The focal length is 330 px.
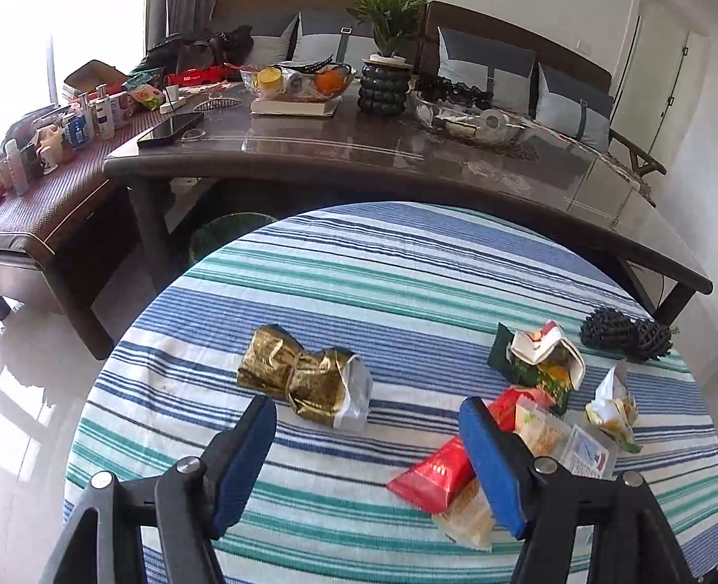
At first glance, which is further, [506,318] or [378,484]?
[506,318]

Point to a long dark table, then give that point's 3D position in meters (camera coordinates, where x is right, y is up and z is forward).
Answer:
[425, 158], at (0.098, 0.201, 0.451)

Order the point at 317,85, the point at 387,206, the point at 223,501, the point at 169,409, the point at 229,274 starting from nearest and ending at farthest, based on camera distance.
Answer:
the point at 223,501, the point at 169,409, the point at 229,274, the point at 387,206, the point at 317,85

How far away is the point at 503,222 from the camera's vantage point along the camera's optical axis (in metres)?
0.41

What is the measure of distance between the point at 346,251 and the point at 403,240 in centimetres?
6.7

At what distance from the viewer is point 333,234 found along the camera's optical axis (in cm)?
33.2

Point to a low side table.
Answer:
[45,195]

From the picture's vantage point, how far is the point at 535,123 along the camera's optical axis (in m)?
1.44

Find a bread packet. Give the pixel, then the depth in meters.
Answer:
(470,520), 0.136 meters

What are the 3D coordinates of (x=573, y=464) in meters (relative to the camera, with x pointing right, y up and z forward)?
(0.135, -0.106, 0.149)

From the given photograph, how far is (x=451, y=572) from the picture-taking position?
0.417 feet

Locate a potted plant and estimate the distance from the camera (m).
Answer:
(388,74), 0.538 m

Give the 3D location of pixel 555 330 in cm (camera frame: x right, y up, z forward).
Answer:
(15.9, -2.9, 22.7)

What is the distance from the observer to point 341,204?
419 mm

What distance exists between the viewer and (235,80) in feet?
4.22

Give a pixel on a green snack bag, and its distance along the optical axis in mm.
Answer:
[541, 364], 221 mm

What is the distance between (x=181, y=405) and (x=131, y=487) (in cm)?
13.8

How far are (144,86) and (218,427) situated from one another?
4.249ft

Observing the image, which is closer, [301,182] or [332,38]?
[301,182]

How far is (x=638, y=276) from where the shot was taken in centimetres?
70.2

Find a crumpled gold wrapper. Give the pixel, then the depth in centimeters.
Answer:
(309,380), 18.4 centimeters

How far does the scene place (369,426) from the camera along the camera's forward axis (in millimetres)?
193

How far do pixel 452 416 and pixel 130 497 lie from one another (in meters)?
0.20
